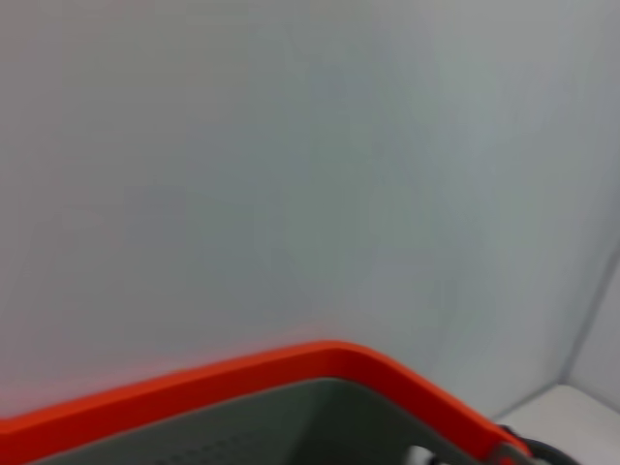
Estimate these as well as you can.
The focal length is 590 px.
Need the farther of the plain pale wall at 292,145 and point 419,343 from the camera.

Point 419,343.

Is point 130,311 nearer to the point the photo was taken from than point 500,124?

Yes.

I want to know how far point 500,124 is from the plain pale wall at 292,145.

Roughly 20.2 cm.

Work out whether point 565,223 or point 419,154 is the more distant one.

Point 565,223.

Find the depth of point 98,391.

Roughly 29.3 cm.

